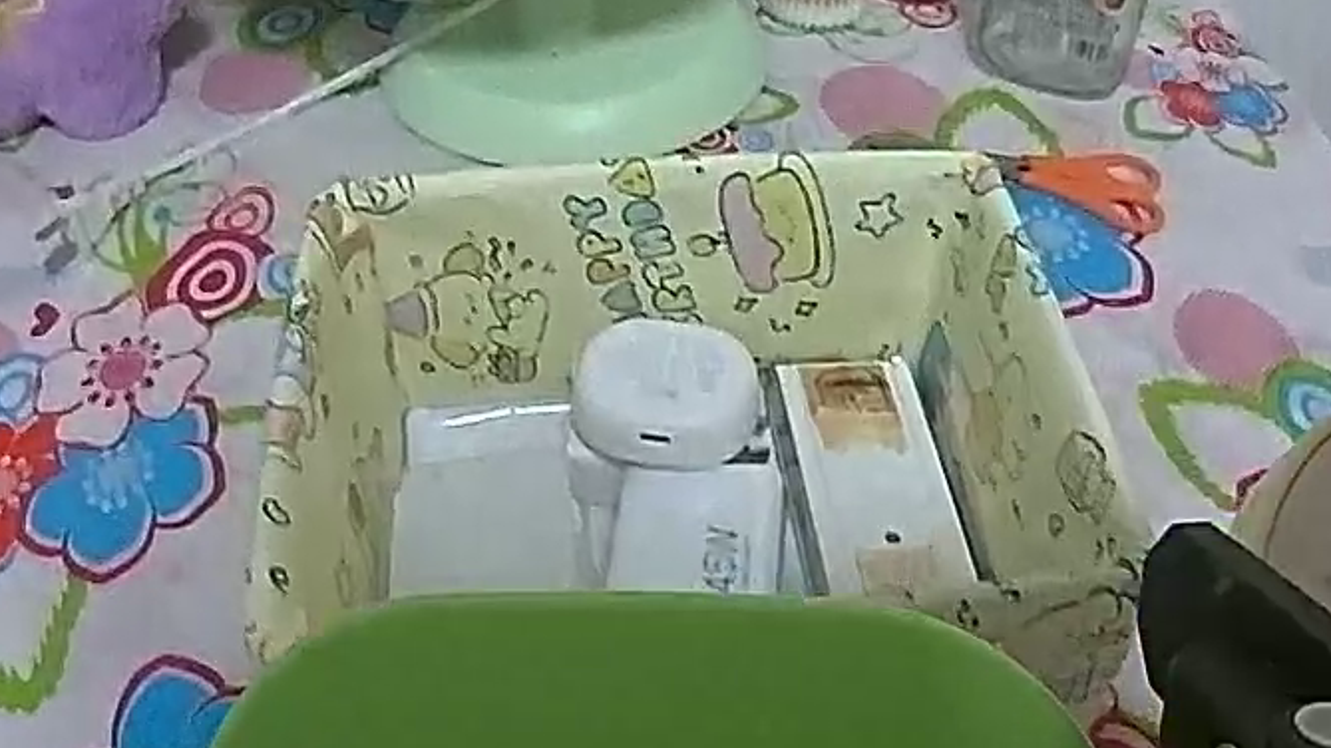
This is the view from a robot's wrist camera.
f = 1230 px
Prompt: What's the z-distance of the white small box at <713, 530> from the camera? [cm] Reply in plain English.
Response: 33.0 cm from the camera.

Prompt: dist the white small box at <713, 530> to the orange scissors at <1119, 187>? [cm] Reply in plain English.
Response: Just about 27.7 cm.

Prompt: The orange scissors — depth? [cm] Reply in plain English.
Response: About 49.0 cm from the camera.

